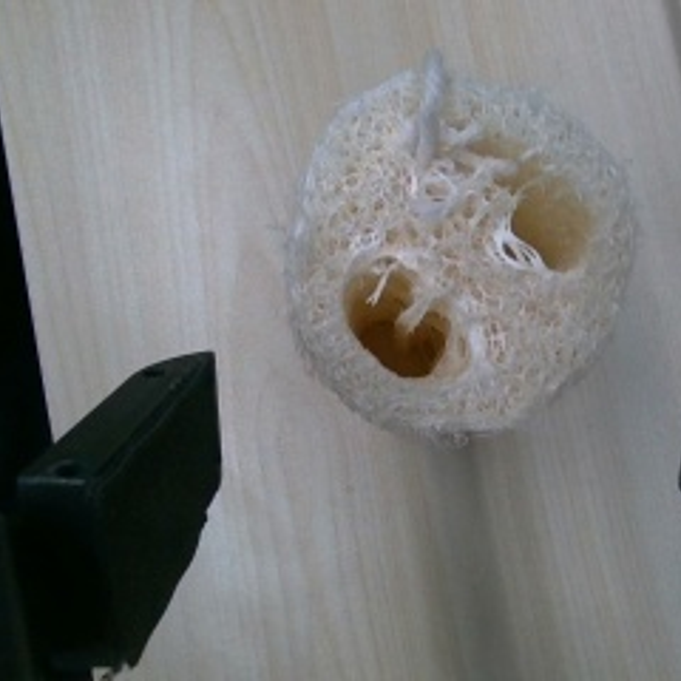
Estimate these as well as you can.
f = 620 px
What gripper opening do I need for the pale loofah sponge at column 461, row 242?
2.2 inches
